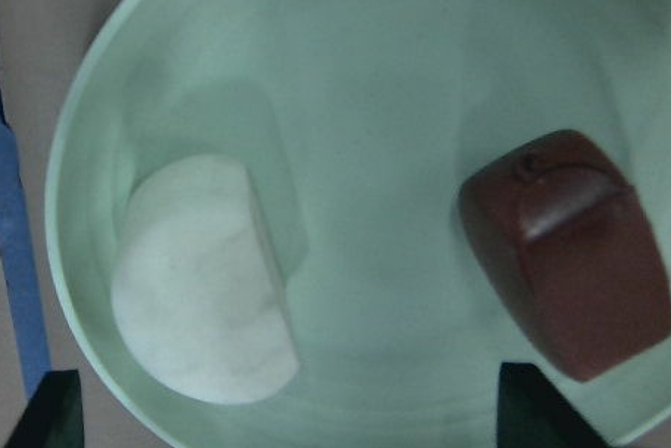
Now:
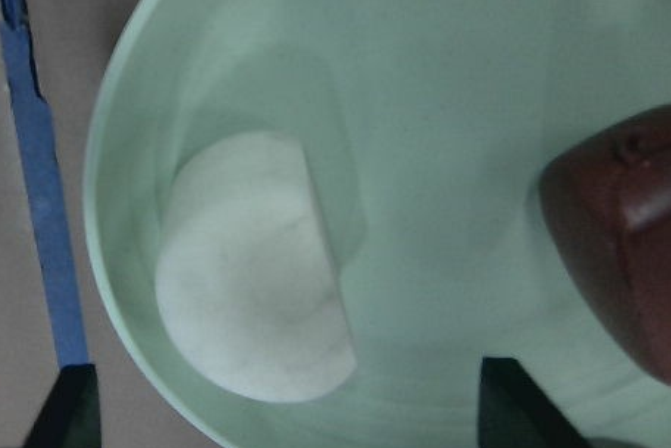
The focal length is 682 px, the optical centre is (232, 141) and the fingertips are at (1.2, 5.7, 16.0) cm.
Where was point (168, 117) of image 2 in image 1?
[123, 142]
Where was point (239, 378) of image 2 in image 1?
[189, 381]
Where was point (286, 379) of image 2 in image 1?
[232, 381]
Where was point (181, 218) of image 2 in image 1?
[135, 234]
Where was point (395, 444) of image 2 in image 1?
[336, 445]
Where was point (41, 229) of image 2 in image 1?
[7, 246]
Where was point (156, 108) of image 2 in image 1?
[112, 134]
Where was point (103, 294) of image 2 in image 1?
[64, 306]
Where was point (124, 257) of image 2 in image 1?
[83, 271]
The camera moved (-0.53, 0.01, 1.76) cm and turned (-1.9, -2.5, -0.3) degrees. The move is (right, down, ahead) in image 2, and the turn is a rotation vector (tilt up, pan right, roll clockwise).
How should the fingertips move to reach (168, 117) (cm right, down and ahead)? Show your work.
In image 1: (123, 142)
Lens distortion: small, but the shift is too small to rely on once the turn is undone
Depth ≈ 16.4 cm
Right of the camera = (x − centre x) × depth ÷ focal length = (168 − 232) × 16.4 ÷ 682 = -1.5 cm
Down from the camera = (y − centre y) × depth ÷ focal length = (117 − 141) × 16.4 ÷ 682 = -0.6 cm
Offset = (right, down, depth) − fingertips = (-1.5, -0.6, 16.4) − (1.2, 5.7, 16.0) = (-2.7, -6.3, 0.4) cm
Is that point where the fingertips would close? no
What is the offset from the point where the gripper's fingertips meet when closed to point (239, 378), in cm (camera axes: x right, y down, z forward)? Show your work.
In image 1: (189, 381)
Lens distortion: small
Without the rotation = (189, 381) rotated by (1.9, 2.5, 0.3) degrees = (218, 355)
Parallax in y = 355 − 378 = -23 px
Pixels from centre = 355 − 141 = 214 px
Depth = (focal length × move down − pixels from centre × move ahead) ÷ parallax = (682 × 0.01 − 214 × 1.76) ÷ (-23) = (6.82 − 376.64) ÷ (-23) = -369.82 ÷ (-23) = 16.1 cm
Right of the camera = (x − centre x) × depth ÷ focal length = (239 − 232) × 16.1 ÷ 682 = 0.2 cm
Down from the camera = (y − centre y) × depth ÷ focal length = (378 − 141) × 16.1 ÷ 682 = 5.6 cm
Offset = (right, down, depth) − fingertips = (0.2, 5.6, 16.1) − (1.2, 5.7, 16.0) = (-1.0, -0.1, 0.1) cm
Is that point where the fingertips would close? yes
